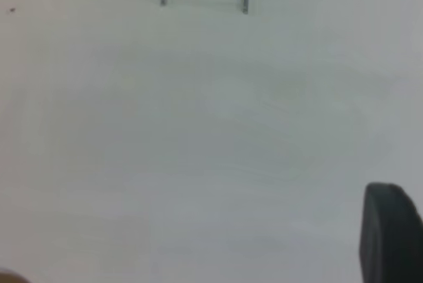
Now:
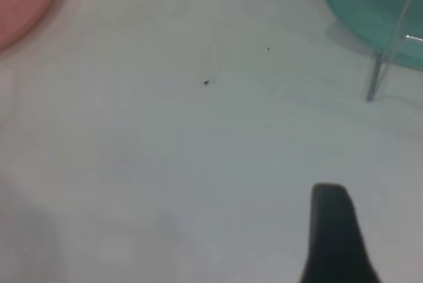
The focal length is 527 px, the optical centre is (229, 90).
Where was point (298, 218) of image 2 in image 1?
[116, 100]
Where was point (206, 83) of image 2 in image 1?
[12, 10]
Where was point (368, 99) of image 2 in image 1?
[161, 3]
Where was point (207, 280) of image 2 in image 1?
[39, 166]
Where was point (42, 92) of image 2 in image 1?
out of view
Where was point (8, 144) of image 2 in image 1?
out of view
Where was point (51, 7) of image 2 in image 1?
out of view
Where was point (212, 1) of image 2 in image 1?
out of view
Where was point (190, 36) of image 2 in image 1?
out of view
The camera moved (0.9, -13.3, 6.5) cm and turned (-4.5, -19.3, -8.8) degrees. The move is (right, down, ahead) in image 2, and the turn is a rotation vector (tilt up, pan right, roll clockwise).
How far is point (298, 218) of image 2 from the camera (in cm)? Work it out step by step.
Match in image 1: (116, 100)
Lens distortion: small
Corrected for the turn = (116, 100) rotated by (4.5, 19.3, 8.8) degrees = (298, 55)
Disparity in y = 55 − 218 = -163 px
Pixels from centre = 55 − 90 = -35 px
Depth = (focal length × move down − pixels from centre × move ahead) ÷ disparity = (527 × (-13.3) − (-35) × 6.5) ÷ (-163) = (-7009.1 − (-227.5)) ÷ (-163) = -6781.6 ÷ (-163) = 41.6 cm
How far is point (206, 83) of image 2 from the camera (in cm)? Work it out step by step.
Match in image 1: (12, 10)
Lens distortion: small
Corrected for the turn = (12, 10) rotated by (4.5, 19.3, 8.8) degrees = (215, -43)
Disparity in y = -43 − 83 = -126 px
Pixels from centre = -43 − 90 = -133 px
Depth = (focal length × move down − pixels from centre × move ahead) ÷ disparity = (527 × (-13.3) − (-133) × 6.5) ÷ (-126) = (-7009.1 − (-864.5)) ÷ (-126) = -6144.6 ÷ (-126) = 48.8 cm
